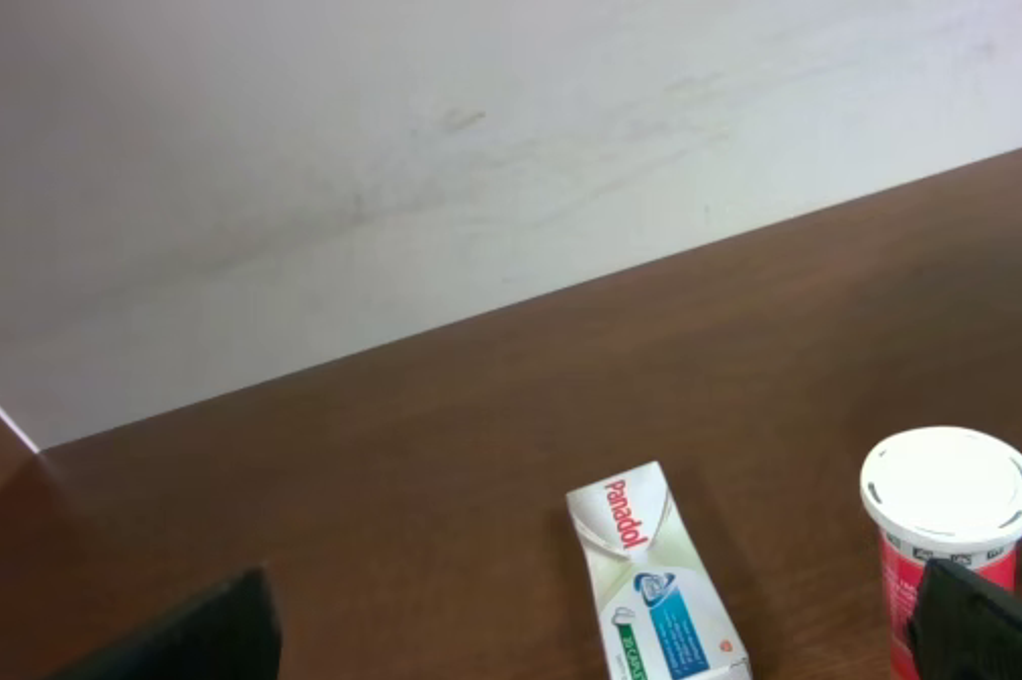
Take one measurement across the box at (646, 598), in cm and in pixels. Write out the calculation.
Actual size ≈ 4.8 cm
Edge pixels: (597, 616), (706, 578)
Apparent size = √((706 − 597)² + (616 − 578)²) = 115 px
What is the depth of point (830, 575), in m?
0.288
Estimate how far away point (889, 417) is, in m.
0.359
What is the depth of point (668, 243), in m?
0.623
